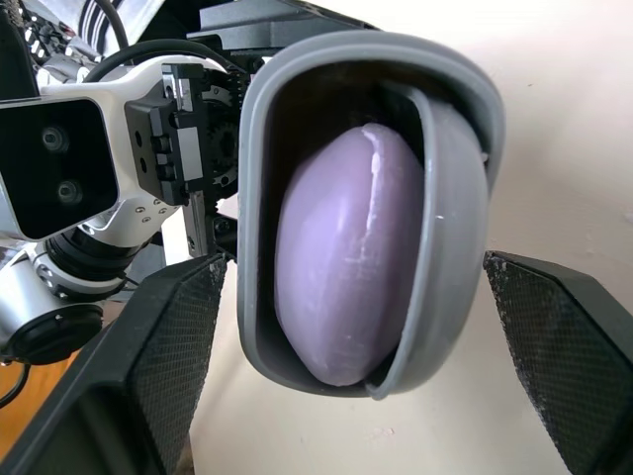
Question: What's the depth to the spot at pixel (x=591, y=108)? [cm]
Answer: About 12.0 cm from the camera.

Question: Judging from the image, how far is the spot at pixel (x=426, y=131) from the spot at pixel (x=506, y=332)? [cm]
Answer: They're about 5.8 cm apart.

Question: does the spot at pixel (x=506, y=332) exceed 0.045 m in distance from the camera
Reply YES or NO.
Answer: YES

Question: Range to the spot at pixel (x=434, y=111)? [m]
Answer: I'd estimate 0.061 m.

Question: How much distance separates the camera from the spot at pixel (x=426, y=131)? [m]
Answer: It's about 0.059 m away.

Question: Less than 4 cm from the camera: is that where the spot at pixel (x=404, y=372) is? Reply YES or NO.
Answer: NO

